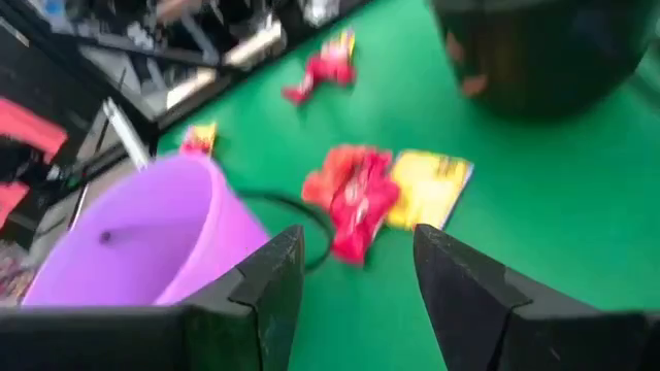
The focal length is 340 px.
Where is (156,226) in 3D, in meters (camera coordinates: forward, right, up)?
(0.327, -0.169, -0.042)

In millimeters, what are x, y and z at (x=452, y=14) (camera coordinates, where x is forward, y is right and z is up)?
(248, 92, 126)

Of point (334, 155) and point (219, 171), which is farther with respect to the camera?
point (334, 155)

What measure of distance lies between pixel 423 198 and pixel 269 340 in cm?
25.5

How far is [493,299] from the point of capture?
0.063m

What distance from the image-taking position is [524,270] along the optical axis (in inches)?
9.41

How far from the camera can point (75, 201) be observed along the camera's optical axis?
660 millimetres

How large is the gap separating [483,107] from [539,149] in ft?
0.261

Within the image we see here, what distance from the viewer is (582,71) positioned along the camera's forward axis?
244mm

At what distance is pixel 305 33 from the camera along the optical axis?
636 millimetres

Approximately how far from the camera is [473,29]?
24.5cm

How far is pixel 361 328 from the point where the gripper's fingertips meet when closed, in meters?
0.183

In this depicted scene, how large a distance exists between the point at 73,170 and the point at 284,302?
33.20 inches

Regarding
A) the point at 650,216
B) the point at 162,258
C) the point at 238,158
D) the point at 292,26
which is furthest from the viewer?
the point at 292,26

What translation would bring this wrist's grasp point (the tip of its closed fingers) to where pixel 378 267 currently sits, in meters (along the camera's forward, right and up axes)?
(0.181, 0.033, -0.054)

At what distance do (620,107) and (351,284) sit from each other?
276 millimetres

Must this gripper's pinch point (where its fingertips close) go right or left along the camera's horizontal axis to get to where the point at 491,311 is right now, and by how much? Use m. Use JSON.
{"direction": "right", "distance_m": 0.021}

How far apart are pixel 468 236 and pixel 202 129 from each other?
468mm

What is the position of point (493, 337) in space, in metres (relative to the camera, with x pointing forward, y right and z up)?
(0.064, 0.032, -0.030)

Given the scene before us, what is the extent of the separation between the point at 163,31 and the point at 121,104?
1501 mm

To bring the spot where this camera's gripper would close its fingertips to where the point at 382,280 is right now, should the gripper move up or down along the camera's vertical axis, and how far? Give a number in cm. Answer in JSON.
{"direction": "down", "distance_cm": 6.4}

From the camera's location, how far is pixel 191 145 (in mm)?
529

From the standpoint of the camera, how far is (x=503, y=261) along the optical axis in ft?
0.817

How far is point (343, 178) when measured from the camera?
1.121ft

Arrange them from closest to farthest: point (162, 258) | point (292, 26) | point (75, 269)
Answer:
point (75, 269), point (162, 258), point (292, 26)

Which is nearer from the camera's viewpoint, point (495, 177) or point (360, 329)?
point (360, 329)

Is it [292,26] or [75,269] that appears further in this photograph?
[292,26]
